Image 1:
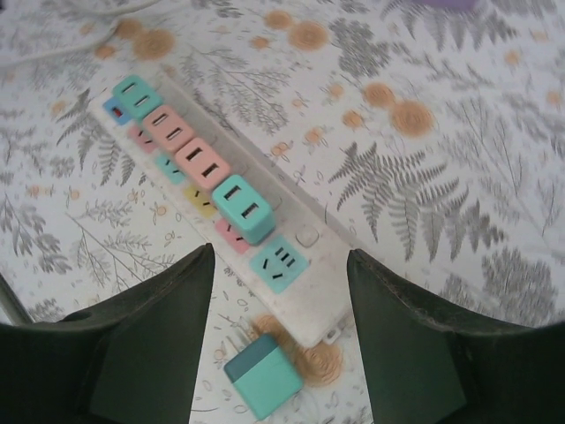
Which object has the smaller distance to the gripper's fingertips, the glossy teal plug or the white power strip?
white power strip
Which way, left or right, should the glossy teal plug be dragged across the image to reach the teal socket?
right
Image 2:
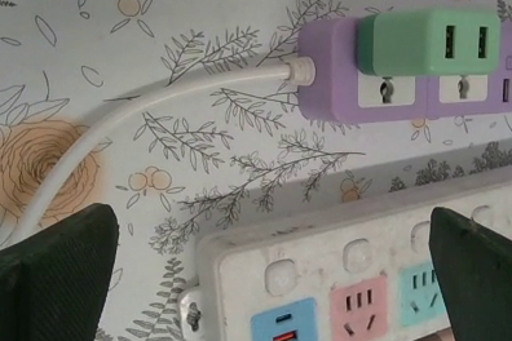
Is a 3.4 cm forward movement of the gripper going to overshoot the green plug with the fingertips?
no
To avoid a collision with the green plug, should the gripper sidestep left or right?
left
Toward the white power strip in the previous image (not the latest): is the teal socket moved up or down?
up
